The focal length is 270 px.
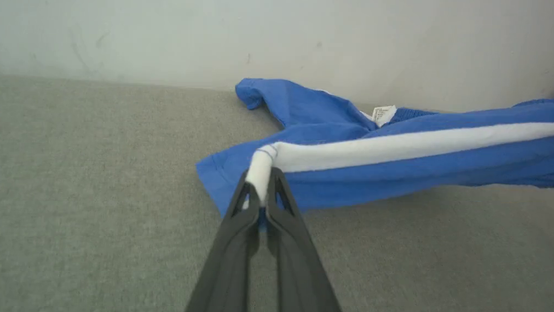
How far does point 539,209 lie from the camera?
354 millimetres

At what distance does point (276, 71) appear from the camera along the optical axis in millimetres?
498

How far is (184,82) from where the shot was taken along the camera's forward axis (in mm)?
462

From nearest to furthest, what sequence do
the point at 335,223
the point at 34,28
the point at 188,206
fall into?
the point at 188,206 → the point at 335,223 → the point at 34,28

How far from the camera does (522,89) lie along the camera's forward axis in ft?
2.501

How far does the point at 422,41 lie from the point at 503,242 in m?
0.425

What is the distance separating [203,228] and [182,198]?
3.0 cm

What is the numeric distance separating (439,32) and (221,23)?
44.4 centimetres

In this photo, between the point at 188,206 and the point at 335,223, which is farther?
the point at 335,223

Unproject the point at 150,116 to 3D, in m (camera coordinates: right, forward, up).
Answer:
(-0.128, 0.266, 0.039)

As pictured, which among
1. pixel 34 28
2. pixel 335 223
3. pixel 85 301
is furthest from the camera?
pixel 34 28

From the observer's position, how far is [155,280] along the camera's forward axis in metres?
0.157

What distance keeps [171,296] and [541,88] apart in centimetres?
111.1

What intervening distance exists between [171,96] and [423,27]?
19.69 inches

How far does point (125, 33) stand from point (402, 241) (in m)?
0.439

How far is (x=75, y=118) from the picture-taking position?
236 millimetres

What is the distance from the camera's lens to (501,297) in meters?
0.225

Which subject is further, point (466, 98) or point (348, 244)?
point (466, 98)

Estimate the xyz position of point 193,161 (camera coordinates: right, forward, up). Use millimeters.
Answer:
(-72, 231, -5)

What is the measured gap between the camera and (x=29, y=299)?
0.438ft

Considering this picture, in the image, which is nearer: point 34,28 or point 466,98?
point 34,28

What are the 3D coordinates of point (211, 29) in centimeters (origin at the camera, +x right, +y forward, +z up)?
(-10.3, 40.8, 19.9)

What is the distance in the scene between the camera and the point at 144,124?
0.253 m
